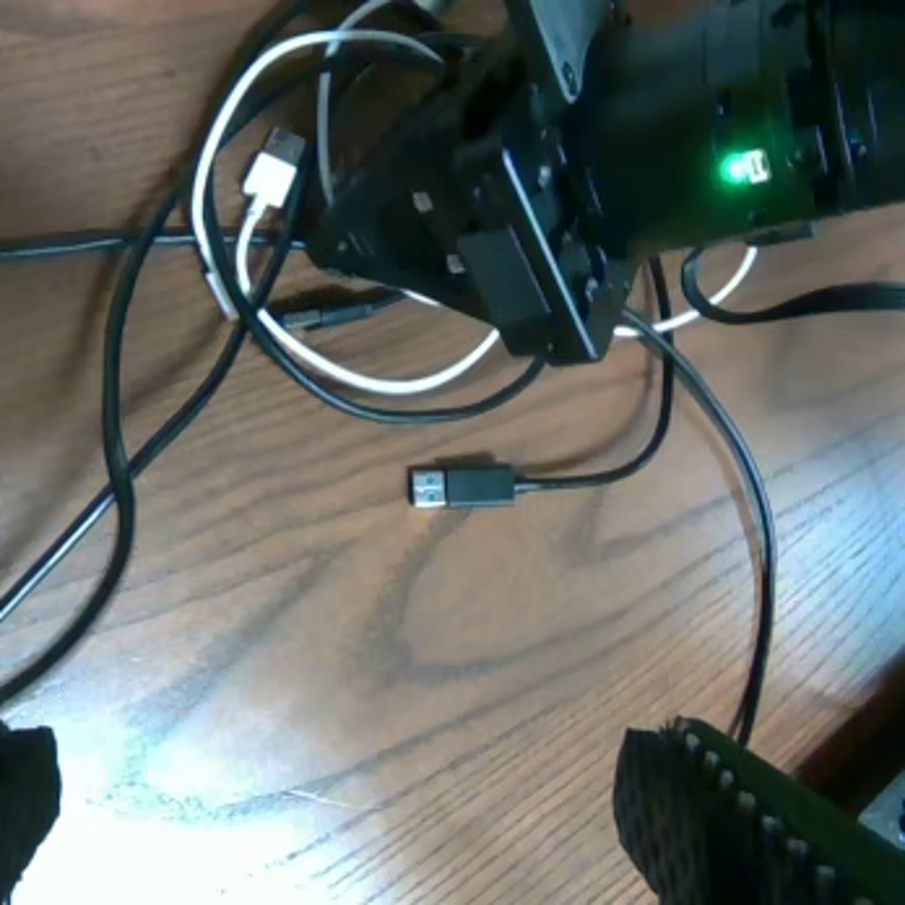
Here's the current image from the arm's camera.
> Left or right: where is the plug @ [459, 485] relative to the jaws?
right
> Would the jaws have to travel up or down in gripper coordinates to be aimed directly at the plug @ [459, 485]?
down
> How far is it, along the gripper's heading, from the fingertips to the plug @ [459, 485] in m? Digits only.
0.201
